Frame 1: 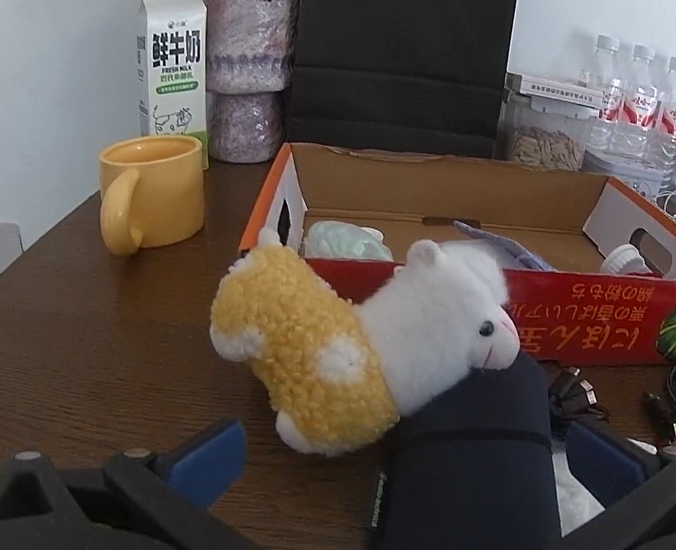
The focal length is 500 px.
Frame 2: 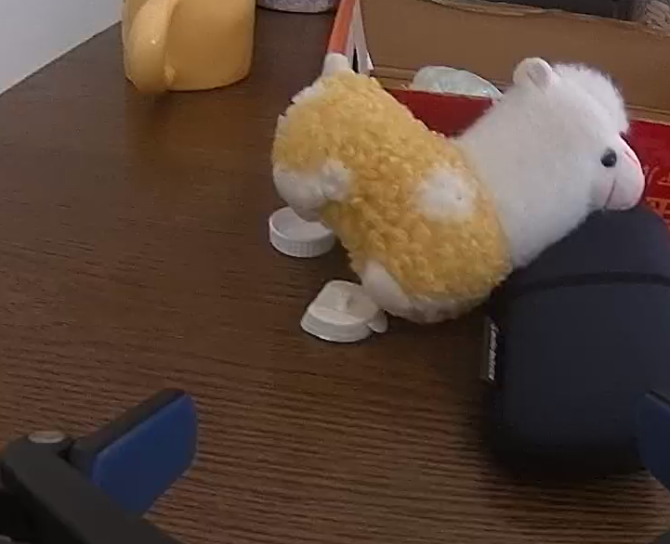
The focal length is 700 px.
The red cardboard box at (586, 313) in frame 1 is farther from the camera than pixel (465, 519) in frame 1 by 10.5 centimeters.
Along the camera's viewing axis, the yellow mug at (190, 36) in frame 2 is 43.6 centimeters out.
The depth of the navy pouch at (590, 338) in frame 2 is 21.2 centimeters.
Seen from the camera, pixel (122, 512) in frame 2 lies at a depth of 7.8 centimeters.
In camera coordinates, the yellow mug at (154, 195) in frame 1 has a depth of 39.3 centimeters.
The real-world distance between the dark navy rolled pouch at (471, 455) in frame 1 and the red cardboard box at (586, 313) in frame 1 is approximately 13.3 centimeters.
